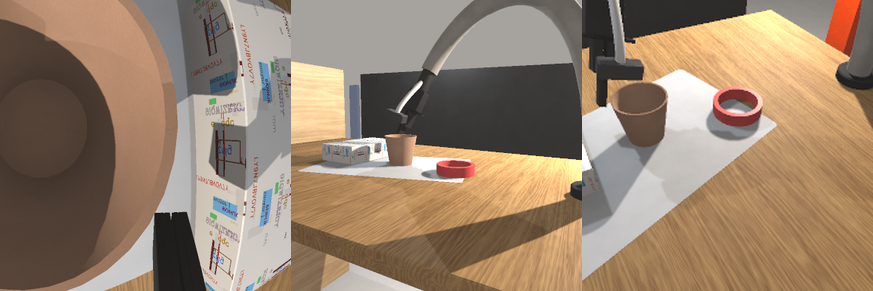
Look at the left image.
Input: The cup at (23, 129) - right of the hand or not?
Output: no
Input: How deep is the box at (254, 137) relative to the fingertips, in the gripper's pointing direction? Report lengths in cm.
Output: 3.0 centimeters in the pointing direction.
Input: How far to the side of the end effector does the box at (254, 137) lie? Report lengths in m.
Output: Just about 0.046 meters to the right.
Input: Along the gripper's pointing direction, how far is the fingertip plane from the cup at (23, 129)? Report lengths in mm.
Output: I'd say 37 millimeters.
